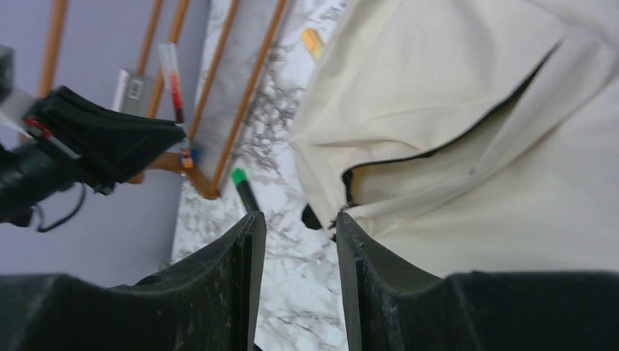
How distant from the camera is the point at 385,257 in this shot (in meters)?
0.089

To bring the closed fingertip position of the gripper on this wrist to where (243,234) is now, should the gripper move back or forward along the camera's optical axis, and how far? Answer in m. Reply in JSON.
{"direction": "back", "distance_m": 0.040}

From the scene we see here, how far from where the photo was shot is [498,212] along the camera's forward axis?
0.238 metres

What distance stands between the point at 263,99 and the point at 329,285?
0.342m

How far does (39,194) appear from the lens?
31.4 centimetres

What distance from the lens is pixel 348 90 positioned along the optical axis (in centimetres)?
32.4

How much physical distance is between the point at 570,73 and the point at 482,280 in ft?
0.768

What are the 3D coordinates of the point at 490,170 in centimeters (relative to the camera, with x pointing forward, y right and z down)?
(22.9, 13.0, -0.5)

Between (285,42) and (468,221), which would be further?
(285,42)

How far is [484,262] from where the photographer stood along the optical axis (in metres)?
0.237

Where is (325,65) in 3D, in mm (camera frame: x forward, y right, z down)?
(359, 16, -127)

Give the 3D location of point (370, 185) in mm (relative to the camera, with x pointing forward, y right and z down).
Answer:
(305, 57, 8)

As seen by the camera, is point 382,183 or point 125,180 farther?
point 125,180

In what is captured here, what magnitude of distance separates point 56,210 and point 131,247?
0.179 meters

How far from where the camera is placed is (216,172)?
62.6 centimetres

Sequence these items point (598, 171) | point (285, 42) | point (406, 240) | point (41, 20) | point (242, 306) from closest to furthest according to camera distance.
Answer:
point (242, 306) < point (598, 171) < point (406, 240) < point (285, 42) < point (41, 20)

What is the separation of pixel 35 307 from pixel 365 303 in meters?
0.051

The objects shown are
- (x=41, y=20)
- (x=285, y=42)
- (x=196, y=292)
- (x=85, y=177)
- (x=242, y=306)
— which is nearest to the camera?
(x=196, y=292)

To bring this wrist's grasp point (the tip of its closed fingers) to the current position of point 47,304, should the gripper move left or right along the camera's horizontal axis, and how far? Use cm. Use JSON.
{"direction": "left", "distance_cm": 2.2}

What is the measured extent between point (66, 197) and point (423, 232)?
73.8 centimetres

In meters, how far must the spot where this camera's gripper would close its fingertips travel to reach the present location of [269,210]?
0.387

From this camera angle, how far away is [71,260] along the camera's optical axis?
27.32 inches

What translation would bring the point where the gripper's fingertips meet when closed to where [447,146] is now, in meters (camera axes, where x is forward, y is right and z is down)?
(0.102, 0.114, -0.043)

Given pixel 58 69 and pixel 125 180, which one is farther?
pixel 58 69

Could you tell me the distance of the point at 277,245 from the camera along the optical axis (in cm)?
50.7

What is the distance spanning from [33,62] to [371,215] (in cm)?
72.5

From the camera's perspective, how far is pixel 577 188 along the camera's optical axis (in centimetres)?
20.0
